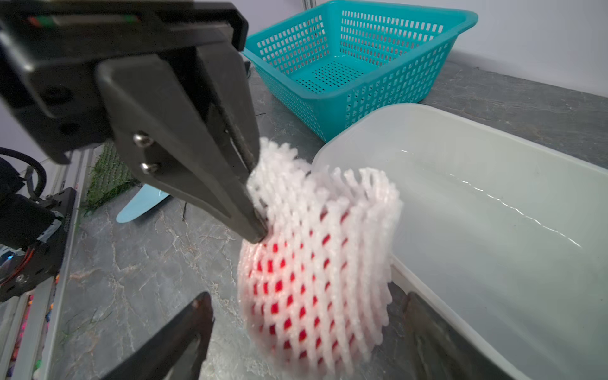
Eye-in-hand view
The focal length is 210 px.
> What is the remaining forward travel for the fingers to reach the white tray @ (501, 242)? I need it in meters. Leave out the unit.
0.091
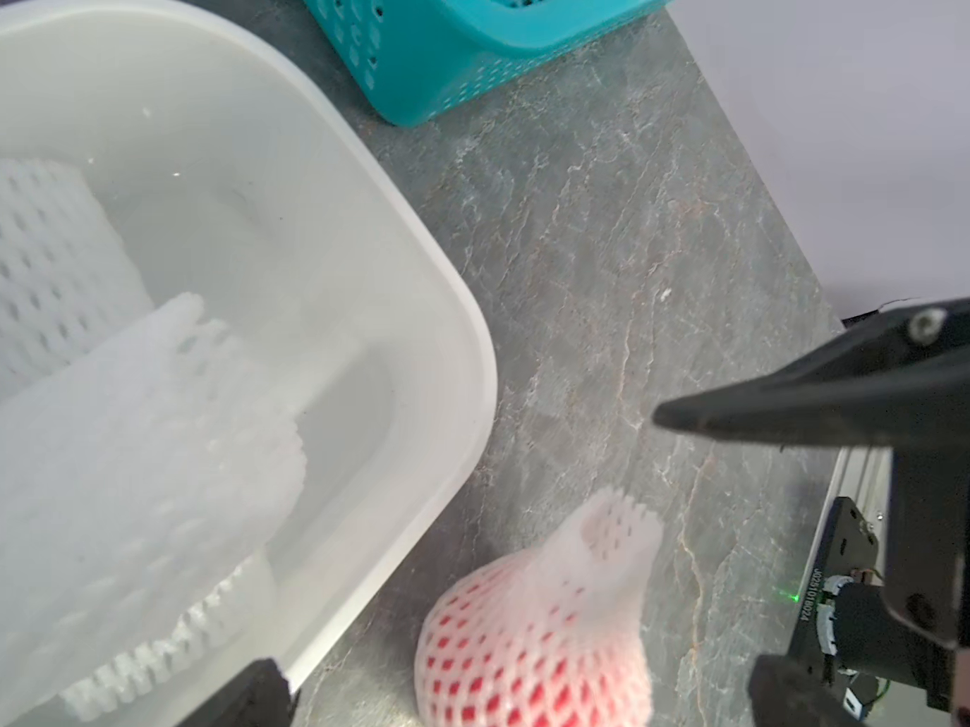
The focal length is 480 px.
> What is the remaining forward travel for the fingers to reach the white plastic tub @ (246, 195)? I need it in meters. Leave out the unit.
0.147
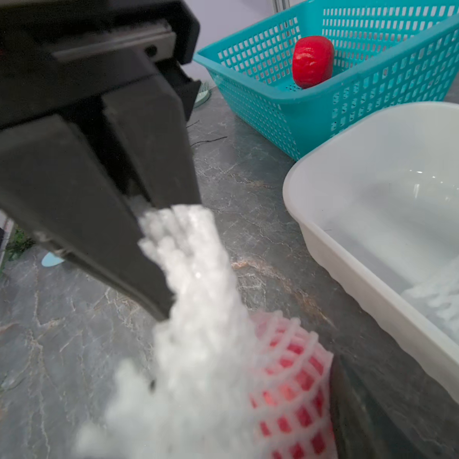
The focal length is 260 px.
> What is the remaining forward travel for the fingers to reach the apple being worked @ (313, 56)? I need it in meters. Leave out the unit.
0.403
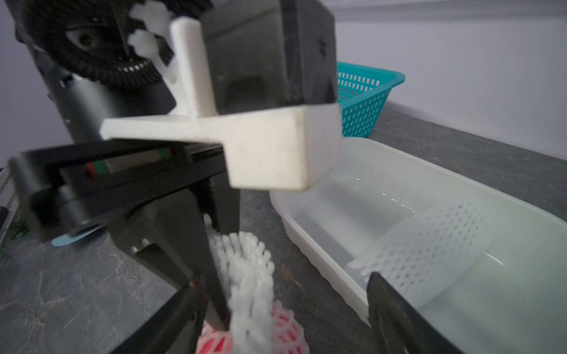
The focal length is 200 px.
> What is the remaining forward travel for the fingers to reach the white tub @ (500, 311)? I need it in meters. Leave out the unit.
0.038
